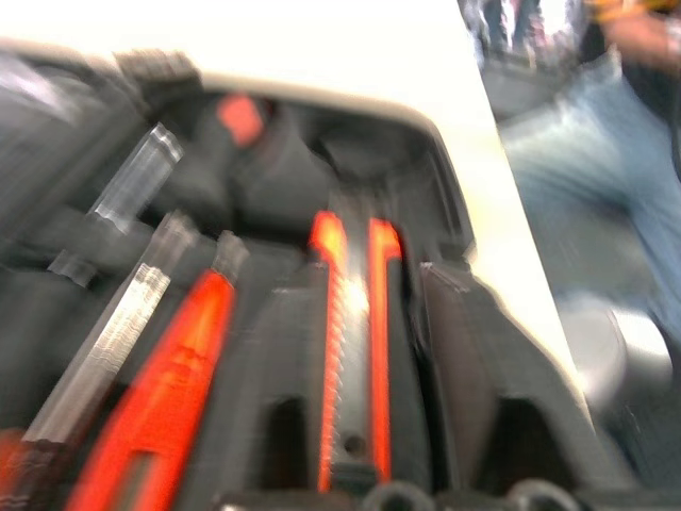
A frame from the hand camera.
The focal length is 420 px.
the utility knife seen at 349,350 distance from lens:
4 inches.
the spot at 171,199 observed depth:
5 inches.
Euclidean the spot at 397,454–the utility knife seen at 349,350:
1 inch.
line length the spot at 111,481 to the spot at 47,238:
3 inches.
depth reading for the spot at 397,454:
3 inches.
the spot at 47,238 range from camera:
5 inches.
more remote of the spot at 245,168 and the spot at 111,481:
The spot at 245,168.
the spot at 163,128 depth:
6 inches.
